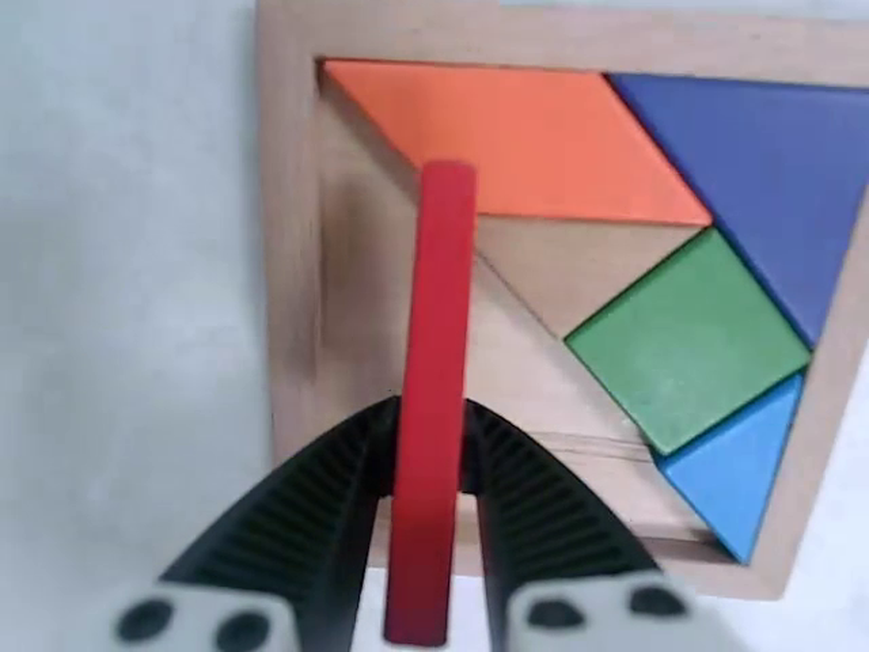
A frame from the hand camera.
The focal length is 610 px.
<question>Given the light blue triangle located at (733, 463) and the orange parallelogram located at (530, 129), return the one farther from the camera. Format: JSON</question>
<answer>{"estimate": "light blue triangle"}</answer>
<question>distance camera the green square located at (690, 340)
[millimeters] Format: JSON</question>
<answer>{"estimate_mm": 121}</answer>
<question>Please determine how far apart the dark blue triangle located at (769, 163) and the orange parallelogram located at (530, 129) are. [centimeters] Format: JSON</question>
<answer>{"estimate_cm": 4.3}</answer>
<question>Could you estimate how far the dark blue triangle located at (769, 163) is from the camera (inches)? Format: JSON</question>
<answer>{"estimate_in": 4.3}</answer>
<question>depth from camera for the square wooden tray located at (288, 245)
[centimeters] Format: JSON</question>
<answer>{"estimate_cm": 12.5}</answer>
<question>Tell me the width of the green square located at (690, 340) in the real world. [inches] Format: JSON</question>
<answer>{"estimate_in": 1.4}</answer>
